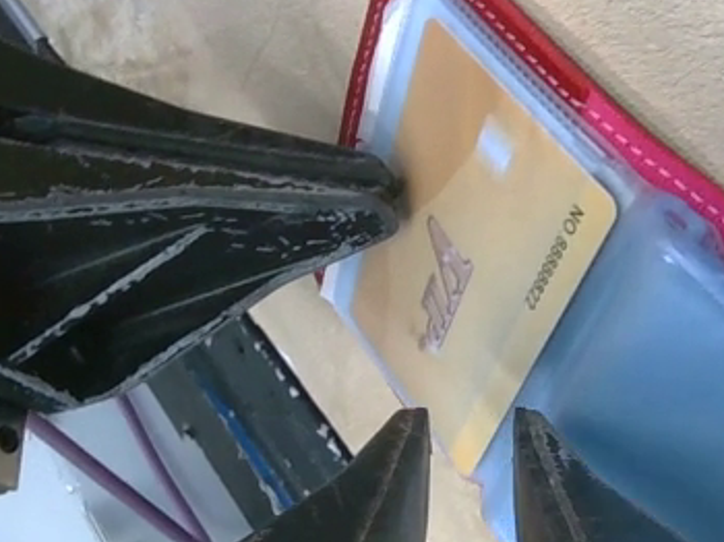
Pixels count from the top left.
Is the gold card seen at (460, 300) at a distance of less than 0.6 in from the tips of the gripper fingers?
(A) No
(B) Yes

(A) No

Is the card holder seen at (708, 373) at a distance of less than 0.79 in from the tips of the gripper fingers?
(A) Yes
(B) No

(B) No

